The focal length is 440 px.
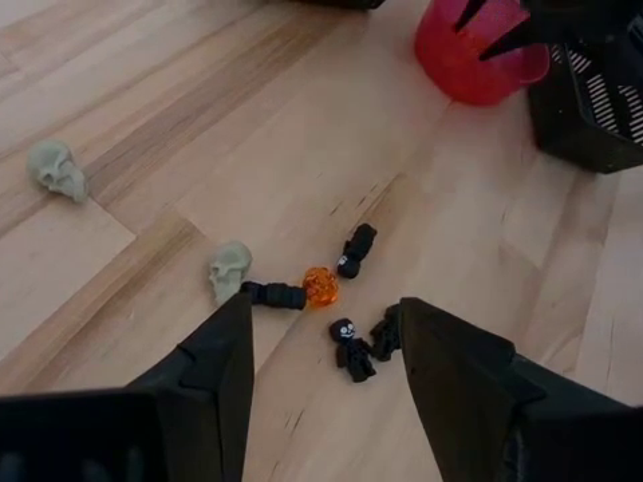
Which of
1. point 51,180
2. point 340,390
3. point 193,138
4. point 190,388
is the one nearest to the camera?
point 190,388

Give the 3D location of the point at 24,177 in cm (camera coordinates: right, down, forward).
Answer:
(-14.9, -3.2, 21.2)

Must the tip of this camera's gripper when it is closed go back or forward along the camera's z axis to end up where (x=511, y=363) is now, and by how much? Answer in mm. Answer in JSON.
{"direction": "back", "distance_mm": 36}

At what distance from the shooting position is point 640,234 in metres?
0.417

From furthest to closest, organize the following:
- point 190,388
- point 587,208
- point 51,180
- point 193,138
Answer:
point 587,208 → point 193,138 → point 51,180 → point 190,388

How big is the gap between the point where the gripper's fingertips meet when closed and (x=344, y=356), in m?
0.133

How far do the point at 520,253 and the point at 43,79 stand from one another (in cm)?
33.9

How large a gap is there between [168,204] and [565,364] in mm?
291

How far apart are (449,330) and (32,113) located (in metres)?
0.242

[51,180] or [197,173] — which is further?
[197,173]

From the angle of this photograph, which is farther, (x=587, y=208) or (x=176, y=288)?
(x=587, y=208)

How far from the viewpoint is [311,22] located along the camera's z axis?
344mm

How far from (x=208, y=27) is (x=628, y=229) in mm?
408

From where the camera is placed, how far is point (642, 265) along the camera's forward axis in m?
0.398

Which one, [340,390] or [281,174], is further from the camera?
[281,174]

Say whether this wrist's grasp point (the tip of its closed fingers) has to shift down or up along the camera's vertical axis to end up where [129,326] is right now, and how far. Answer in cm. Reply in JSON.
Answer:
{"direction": "down", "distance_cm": 2.1}

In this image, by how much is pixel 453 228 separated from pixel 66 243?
248mm

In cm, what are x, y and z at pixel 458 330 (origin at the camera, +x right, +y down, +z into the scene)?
(2.8, 1.8, 8.8)

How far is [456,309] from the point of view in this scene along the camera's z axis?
0.291 metres

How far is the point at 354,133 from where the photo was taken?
1.036 ft

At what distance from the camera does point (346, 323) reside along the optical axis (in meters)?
0.240

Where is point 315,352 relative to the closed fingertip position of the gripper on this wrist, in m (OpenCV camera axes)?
(-0.010, 0.042, 0.129)

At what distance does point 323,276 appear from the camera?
247 millimetres

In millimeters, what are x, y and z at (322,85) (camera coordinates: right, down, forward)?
(0, -115, 322)

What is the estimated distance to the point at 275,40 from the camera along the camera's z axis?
31.9 cm

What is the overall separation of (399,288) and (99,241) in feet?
0.580

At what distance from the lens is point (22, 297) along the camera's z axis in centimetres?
19.1
